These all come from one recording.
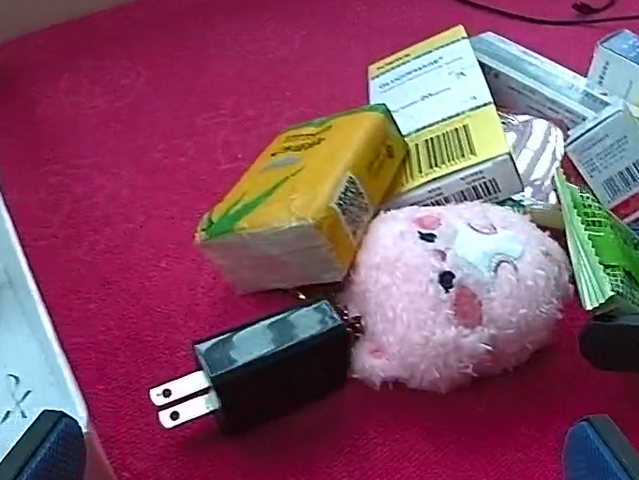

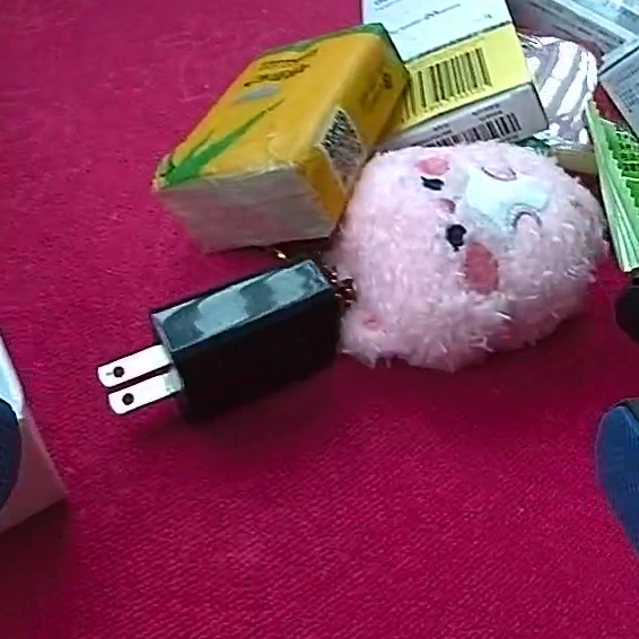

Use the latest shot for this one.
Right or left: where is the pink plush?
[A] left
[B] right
B
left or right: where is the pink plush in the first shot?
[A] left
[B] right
B
